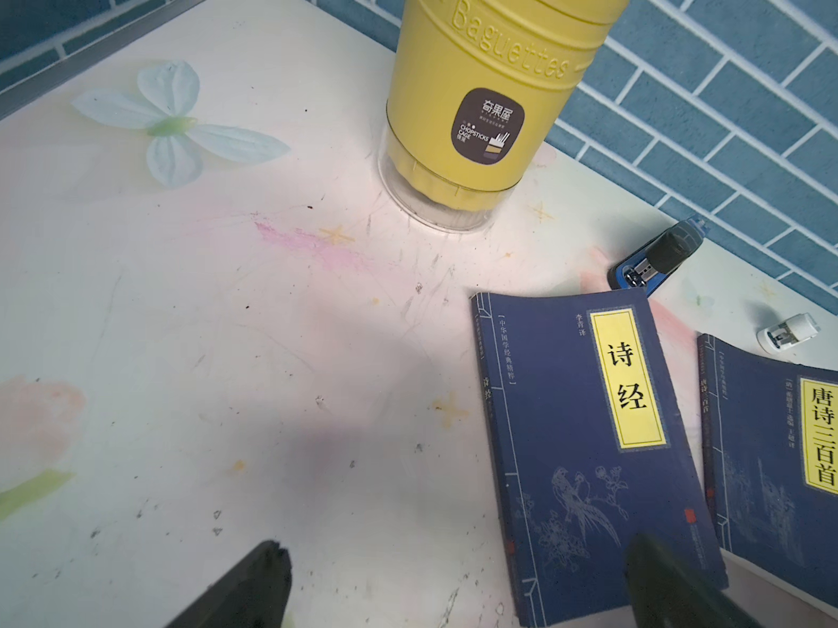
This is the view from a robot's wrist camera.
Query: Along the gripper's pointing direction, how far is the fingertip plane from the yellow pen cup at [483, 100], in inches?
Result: 6.6 in
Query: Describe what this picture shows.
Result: A white, marked tabletop with a flower pattern holds a yellow container, two dark blue books with Chinese titles, a small dark blue and black object and a small white object, with blue brick-patterned surfaces behind and dark gripper tips at the bottom edge.
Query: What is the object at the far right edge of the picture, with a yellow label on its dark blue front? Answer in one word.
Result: Book
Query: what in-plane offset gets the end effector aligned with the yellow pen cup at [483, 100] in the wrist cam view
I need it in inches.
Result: Right 0.6 in, up 4.3 in
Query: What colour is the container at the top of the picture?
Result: The container is yellow.
